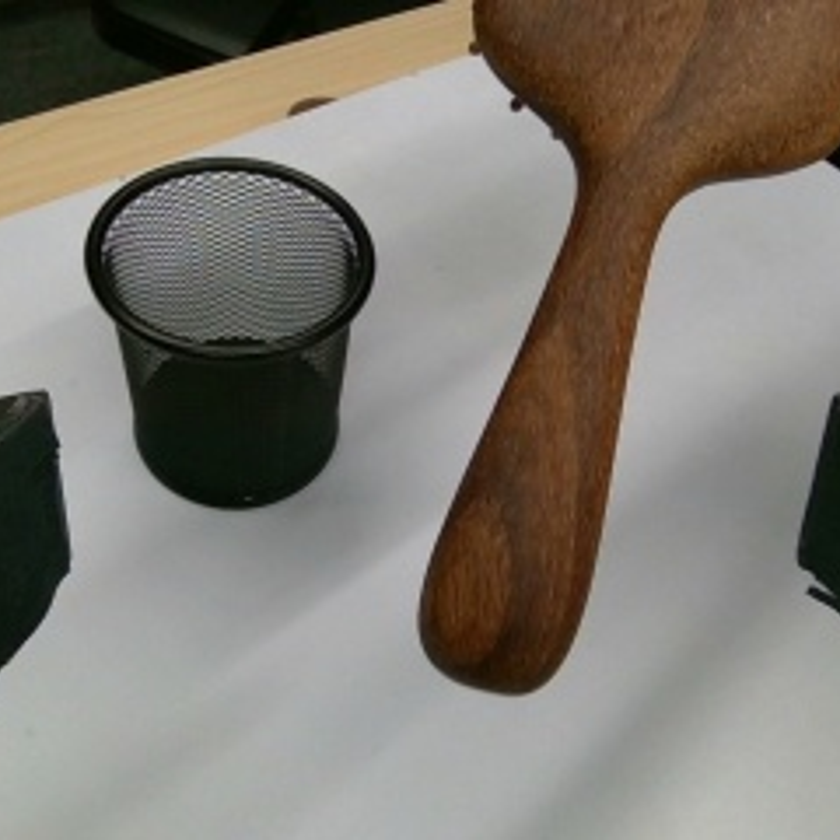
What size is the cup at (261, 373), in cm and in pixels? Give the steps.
Real size ≈ 12.7 cm
Edges: (201, 160), (296, 493)
Apparent size = √((296 - 201)² + (493 - 160)²) = 346 px
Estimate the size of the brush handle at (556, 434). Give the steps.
Real size ≈ 9.6 cm
Edges: (473, 685), (638, 190)
Apparent size = √((638 - 473)² + (685 - 190)²) = 522 px
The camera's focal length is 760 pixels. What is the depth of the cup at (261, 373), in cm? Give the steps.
Depth = focal length × real size / apparent size = 760 × 12.7 / 346 = 27.9 cm
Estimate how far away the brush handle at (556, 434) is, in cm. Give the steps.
Depth = focal length × real size / apparent size = 760 × 9.6 / 522 = 14.0 cm
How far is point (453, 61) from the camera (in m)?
0.498
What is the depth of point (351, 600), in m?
0.281
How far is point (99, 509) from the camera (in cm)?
28.8
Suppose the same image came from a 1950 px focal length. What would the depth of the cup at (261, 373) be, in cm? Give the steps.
Depth = focal length × real size / apparent size = 1950 × 12.7 / 346 = 71.6 cm
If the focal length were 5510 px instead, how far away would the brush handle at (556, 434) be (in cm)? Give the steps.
Depth = focal length × real size / apparent size = 5510 × 9.6 / 522 = 101.3 cm
